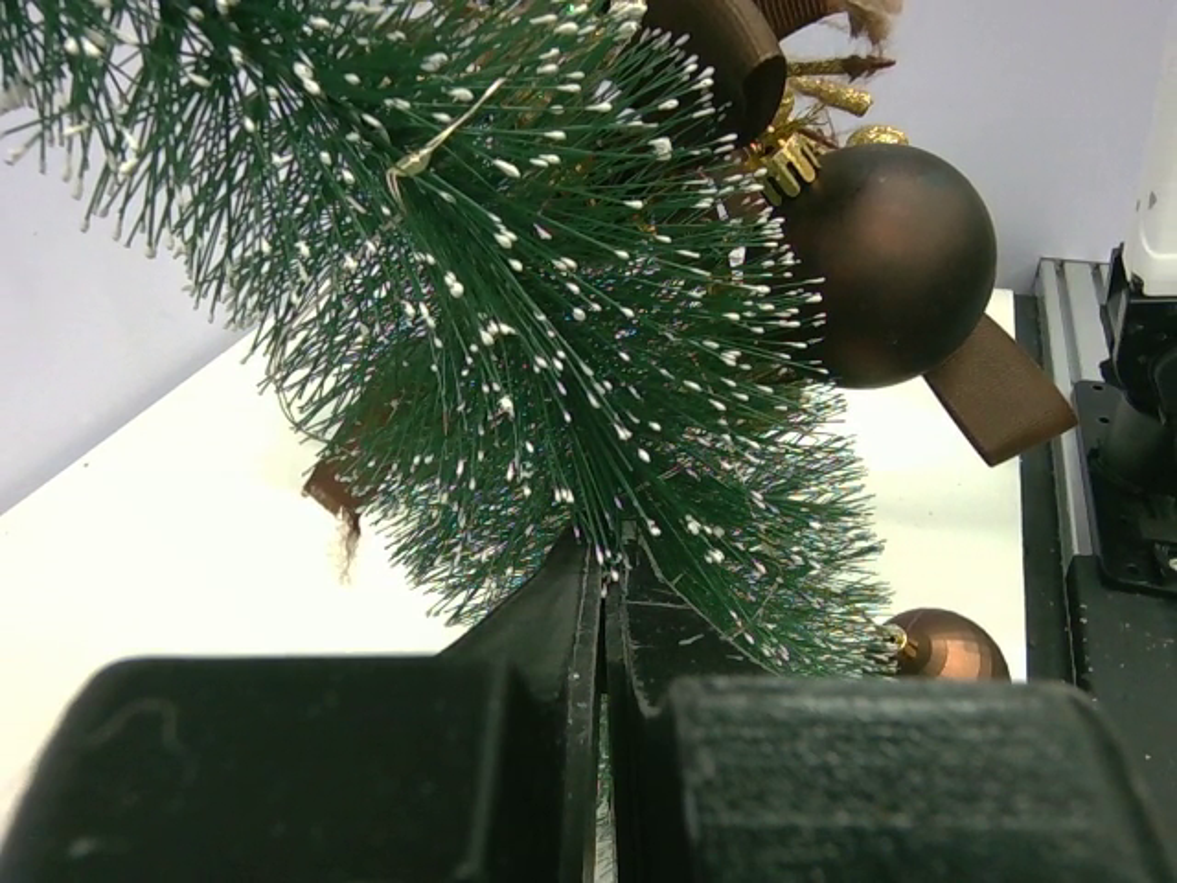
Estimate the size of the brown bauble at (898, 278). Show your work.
Actual size ≈ 4.5 cm
Opposite edges: (867, 144), (921, 371)
Size in pixels = sqrt((921 - 867)^2 + (371 - 144)^2) = 233 px
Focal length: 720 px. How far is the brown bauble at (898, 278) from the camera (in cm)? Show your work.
Distance from the camera = focal length * actual size / size in pixels = 720 * 4.5 / 233 = 13.9 cm
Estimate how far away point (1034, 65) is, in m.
0.60
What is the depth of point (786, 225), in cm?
13.5
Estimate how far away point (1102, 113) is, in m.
0.60
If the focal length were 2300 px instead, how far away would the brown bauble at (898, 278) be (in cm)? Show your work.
Distance from the camera = focal length * actual size / size in pixels = 2300 * 4.5 / 233 = 44.4 cm
